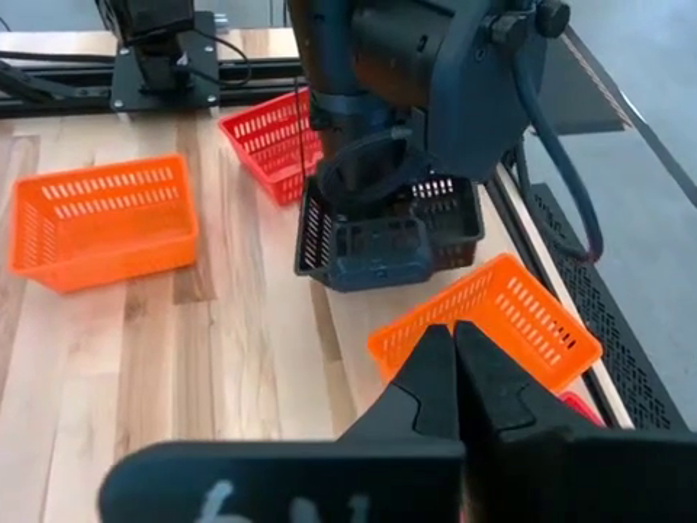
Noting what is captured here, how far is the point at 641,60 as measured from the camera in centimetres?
240.6

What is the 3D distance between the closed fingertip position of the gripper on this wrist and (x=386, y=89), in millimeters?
131

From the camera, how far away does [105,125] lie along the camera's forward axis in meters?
0.61

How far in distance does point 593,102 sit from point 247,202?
218.0cm

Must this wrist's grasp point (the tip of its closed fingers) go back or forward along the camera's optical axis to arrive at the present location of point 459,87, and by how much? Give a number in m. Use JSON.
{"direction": "forward", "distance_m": 0.066}

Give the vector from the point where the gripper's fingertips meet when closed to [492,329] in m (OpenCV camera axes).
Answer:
(0.112, 0.044, 0.319)

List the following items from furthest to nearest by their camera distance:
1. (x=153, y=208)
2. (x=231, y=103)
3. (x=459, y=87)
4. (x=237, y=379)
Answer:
1. (x=231, y=103)
2. (x=153, y=208)
3. (x=237, y=379)
4. (x=459, y=87)

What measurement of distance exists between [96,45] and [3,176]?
255 mm

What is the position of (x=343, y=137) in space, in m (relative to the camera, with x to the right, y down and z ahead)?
(-0.002, -0.071, 0.272)

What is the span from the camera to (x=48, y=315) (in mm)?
460

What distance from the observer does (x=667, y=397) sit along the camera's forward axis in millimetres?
708

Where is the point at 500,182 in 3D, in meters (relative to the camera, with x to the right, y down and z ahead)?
(0.185, -0.096, 0.558)

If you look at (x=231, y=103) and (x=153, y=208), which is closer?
(x=153, y=208)

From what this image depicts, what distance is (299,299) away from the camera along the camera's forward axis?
1.576 ft

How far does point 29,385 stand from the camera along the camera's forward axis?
1.390 ft

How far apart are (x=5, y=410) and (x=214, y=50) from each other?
48.6 centimetres

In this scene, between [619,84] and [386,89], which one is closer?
[386,89]

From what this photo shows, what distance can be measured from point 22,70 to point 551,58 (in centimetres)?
238.9

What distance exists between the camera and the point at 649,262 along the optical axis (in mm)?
1614

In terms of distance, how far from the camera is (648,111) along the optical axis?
214.9 centimetres

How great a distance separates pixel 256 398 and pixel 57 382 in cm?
16.8

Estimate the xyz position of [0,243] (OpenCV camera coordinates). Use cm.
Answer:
(-34.4, -1.8, 50.3)

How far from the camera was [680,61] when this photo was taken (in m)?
2.42

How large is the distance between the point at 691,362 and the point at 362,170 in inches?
62.61

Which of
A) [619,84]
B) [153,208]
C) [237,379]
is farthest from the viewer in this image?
[619,84]

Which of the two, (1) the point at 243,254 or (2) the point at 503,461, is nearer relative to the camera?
(2) the point at 503,461

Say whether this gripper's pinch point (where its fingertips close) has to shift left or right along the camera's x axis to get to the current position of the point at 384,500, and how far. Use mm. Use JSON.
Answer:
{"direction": "left", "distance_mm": 19}
